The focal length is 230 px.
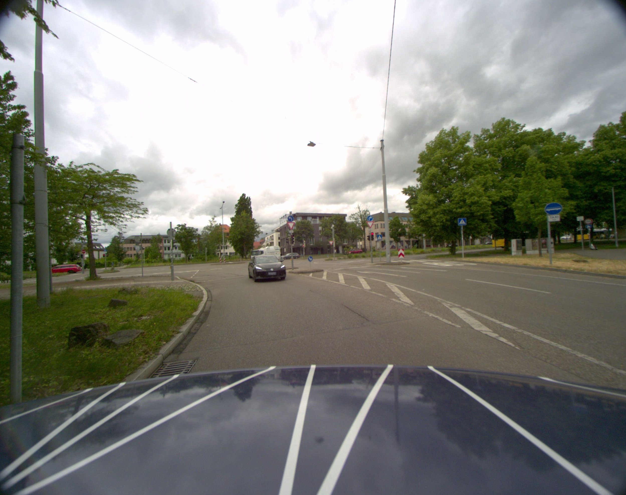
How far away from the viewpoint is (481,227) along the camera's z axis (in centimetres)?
2206

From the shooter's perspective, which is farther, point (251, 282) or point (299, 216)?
point (299, 216)

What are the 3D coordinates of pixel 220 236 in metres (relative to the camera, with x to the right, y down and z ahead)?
(-20.67, -2.40, 50.94)

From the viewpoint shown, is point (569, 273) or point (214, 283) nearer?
point (569, 273)

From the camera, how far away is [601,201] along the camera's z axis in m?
25.1

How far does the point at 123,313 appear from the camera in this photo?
651 centimetres

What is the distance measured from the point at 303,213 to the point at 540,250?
206 feet

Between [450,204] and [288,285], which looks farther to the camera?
[450,204]

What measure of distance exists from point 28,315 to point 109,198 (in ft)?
47.3

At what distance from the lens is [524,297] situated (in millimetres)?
6347

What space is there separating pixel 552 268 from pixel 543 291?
5379 mm

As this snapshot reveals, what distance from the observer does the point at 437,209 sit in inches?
926

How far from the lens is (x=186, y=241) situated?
2021 inches

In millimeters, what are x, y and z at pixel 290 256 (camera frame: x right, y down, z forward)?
(-5223, 2164, 53640)

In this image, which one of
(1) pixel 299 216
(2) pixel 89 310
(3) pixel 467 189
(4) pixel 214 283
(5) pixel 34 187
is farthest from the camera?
(1) pixel 299 216

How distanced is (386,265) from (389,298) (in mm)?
12971

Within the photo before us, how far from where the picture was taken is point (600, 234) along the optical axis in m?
54.9

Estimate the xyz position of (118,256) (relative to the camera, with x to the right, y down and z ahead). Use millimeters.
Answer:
(-46356, 2273, 54619)

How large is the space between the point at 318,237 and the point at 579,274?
223 feet

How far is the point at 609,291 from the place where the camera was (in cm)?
678

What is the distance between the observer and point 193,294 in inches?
412

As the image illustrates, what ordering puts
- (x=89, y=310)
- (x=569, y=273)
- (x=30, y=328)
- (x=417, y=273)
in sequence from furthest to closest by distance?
(x=417, y=273)
(x=569, y=273)
(x=89, y=310)
(x=30, y=328)

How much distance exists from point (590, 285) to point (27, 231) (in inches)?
755
